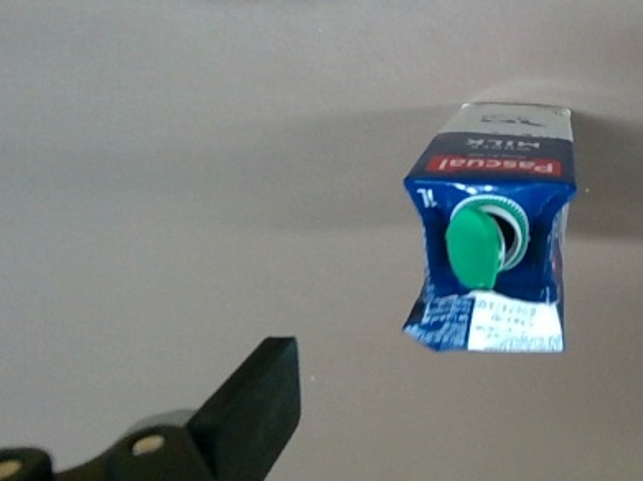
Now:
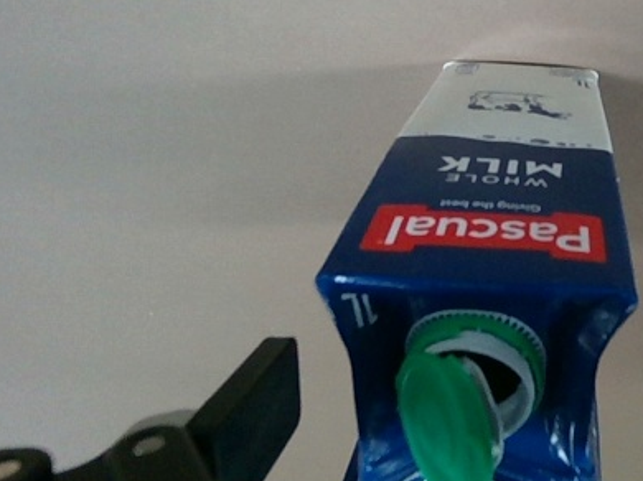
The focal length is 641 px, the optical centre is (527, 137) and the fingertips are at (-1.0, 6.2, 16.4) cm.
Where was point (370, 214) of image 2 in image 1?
[428, 159]
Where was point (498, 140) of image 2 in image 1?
[501, 134]
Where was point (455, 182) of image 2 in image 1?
[476, 148]
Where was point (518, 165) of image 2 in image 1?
[513, 143]
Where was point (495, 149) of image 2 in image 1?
[499, 137]
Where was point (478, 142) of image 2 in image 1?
[489, 134]
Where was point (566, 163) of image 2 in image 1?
[542, 143]
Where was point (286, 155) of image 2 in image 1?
[346, 174]
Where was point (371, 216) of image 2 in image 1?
[429, 160]
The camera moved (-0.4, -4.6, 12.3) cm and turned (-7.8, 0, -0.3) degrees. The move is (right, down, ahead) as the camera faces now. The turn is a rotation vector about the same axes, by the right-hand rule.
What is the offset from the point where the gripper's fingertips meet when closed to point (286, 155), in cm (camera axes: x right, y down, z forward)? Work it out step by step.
In image 1: (346, 174)
Lens distortion: small
With the camera's turn undone = (346, 174) rotated by (7.8, 0, 0.3) degrees = (346, 86)
Shift in y = 86 - 155 = -69 px
Pixels from centre = 86 - 137 = -51 px
Depth = (focal length * move down - pixels from centre * move ahead) / shift = (641 * (-4.6) - (-51) * 12.3) / (-69) = (-2948.6 - (-627.3)) / (-69) = -2321.3 / (-69) = 33.6 cm
Right of the camera = (x - centre x) * depth / focal length = (286 - 527) * 33.6 / 641 = -12.6 cm
Down from the camera = (y - centre y) * depth / focal length = (155 - 137) * 33.6 / 641 = 0.9 cm
Offset = (right, down, depth) - fingertips = (-12.6, 0.9, 33.6) - (-1.0, 6.2, 16.4) = (-11.6, -5.3, 17.2) cm
Between the fingers? no
